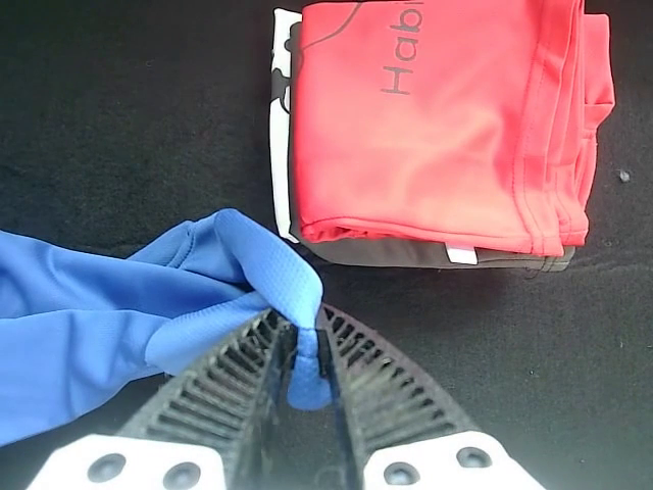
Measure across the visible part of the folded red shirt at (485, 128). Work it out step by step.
Real span ≈ 17.2 cm
Edge pixels: (293, 128), (597, 128)
Apparent span = 597 - 293 = 304 px
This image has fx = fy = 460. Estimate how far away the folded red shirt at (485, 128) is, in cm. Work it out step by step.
Distance from the camera = focal length × real span / apparent span = 460 × 17.2 / 304 = 26.0 cm
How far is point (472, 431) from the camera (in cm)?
8.1
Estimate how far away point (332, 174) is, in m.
0.231
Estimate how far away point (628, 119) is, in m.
0.350
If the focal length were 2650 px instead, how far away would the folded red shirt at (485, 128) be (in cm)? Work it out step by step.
Distance from the camera = focal length × real span / apparent span = 2650 × 17.2 / 304 = 149.9 cm
